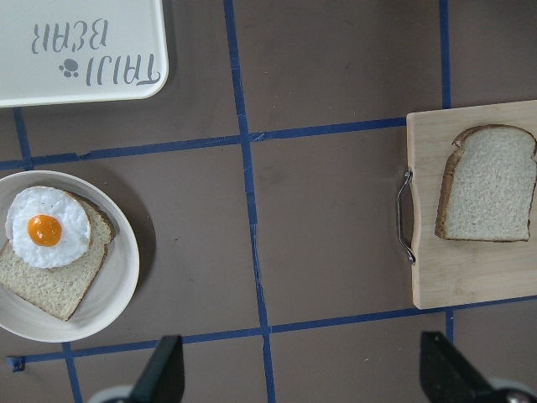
Suppose a bug flipped the camera feed horizontally. Would the egg @ (47, 222) then show up to the left or right of the bread @ (491, 168)?
right
From the viewpoint of someone standing in front of the camera but facing toward the lens, on which side, right or left, does the bread @ (491, 168) sit relative to the egg @ (47, 222)?
left
